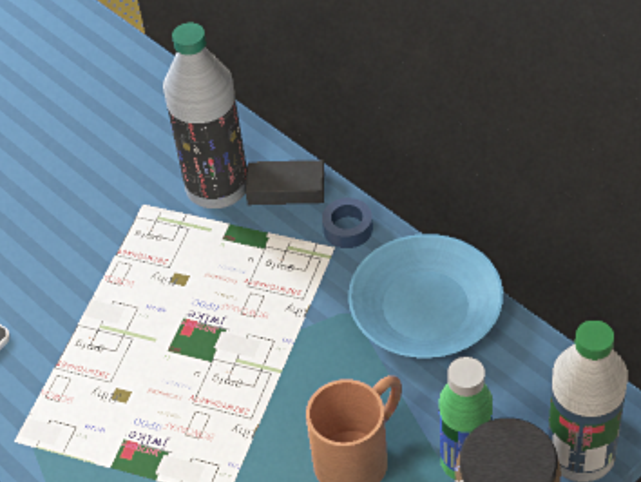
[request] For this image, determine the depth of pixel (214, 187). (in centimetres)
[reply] 151 cm
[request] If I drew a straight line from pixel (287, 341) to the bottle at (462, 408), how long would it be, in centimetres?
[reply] 25 cm
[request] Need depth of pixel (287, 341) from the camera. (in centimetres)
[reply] 143 cm
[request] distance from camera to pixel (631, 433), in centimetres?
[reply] 134 cm
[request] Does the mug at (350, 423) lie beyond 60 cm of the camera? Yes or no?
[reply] Yes
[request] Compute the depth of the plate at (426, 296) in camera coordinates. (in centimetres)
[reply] 144 cm
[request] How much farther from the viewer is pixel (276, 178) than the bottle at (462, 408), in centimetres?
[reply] 30 cm
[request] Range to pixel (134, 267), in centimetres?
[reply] 150 cm
